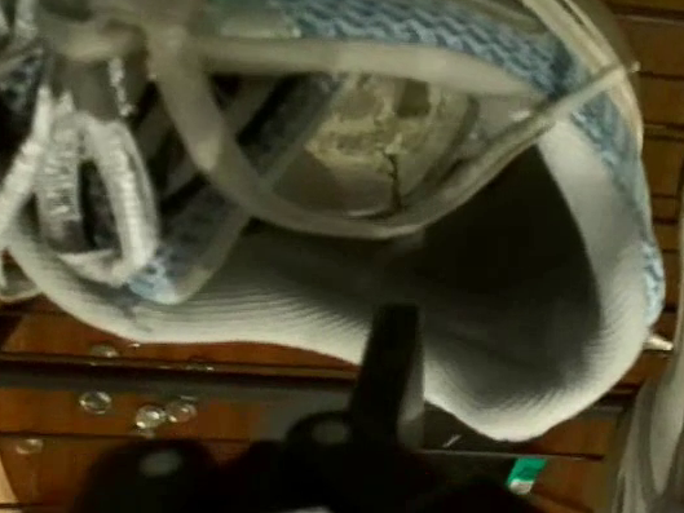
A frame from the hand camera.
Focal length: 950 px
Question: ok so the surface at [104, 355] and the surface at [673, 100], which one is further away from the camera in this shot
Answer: The surface at [104, 355].

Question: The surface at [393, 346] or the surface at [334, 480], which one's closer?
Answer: The surface at [334, 480].

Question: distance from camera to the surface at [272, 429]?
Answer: 70.0 cm.

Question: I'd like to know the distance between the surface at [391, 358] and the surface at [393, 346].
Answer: 0.4 cm.

